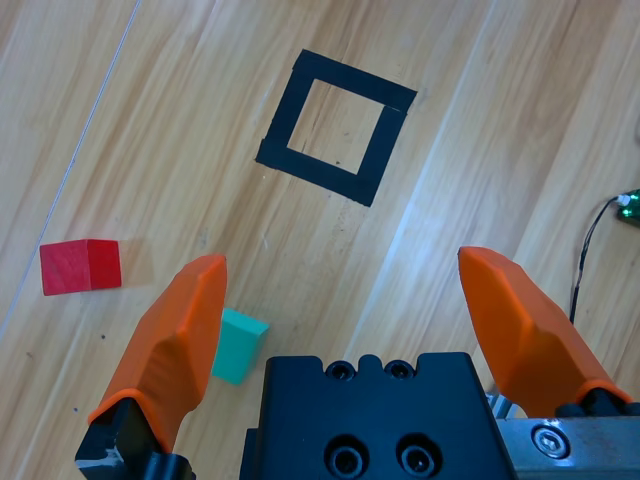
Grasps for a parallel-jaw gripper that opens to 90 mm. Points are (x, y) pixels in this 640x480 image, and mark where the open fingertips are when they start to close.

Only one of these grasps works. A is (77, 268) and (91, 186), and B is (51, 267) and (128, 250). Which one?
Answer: B

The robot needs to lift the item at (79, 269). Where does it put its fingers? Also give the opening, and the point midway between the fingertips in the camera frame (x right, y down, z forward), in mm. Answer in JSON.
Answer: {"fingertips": [[87, 222], [88, 313]], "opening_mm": 76, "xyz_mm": [-195, 21, 329]}

